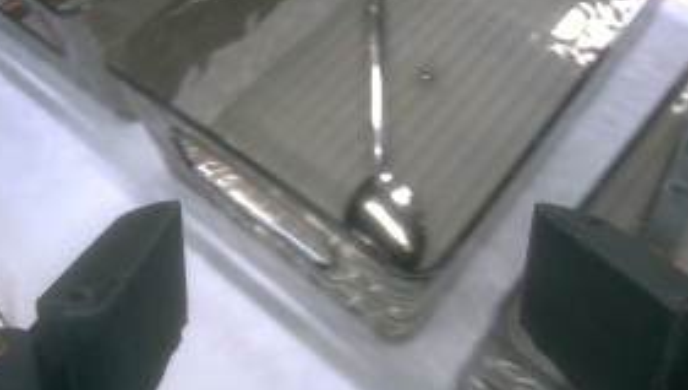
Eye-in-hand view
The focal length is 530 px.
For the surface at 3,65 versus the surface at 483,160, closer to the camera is the surface at 483,160.
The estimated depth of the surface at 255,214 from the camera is 21.8 centimeters.
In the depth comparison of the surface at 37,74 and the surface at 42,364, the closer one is the surface at 42,364.
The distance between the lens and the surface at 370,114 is 28.2 centimeters.
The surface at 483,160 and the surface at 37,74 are 25.9 centimeters apart.
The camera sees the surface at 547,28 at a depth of 31.1 centimeters.
